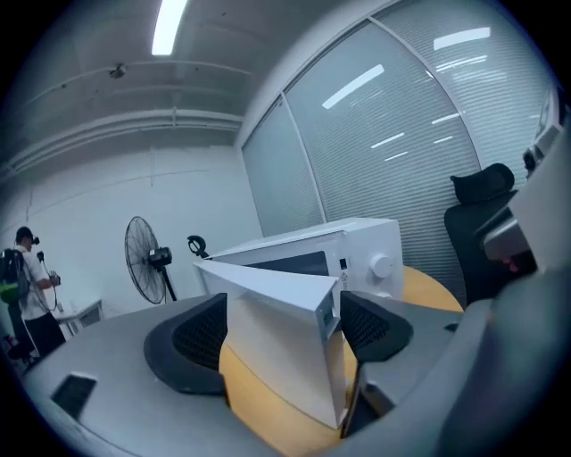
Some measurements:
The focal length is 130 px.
### Let me check the distance from point (352, 118) to point (304, 200).
1: 0.76 m 2: 0.45 m 3: 2.16 m 4: 1.28 m
1

### Let me check the distance from point (246, 262) to point (187, 139).
1: 0.64 m 2: 1.26 m 3: 2.48 m
3

### Let me check the distance from point (352, 260) to point (228, 227).
1: 1.88 m 2: 3.25 m 3: 1.09 m
1

### What's the camera's distance to point (352, 260)?
1: 0.10 m 2: 0.21 m 3: 0.44 m
2

### whats closer to the camera point (246, 262) or point (228, 227)
1: point (228, 227) 2: point (246, 262)
2

### Is point (304, 200) less than 0.9 m out from the lens?
1: No 2: Yes
1

### So how far away from us is point (331, 120) in this picture?
1: 1.44 m 2: 0.84 m 3: 0.49 m 4: 2.47 m
2

### Estimate the distance from the camera to point (187, 139).
1: 0.77 m 2: 1.64 m
2

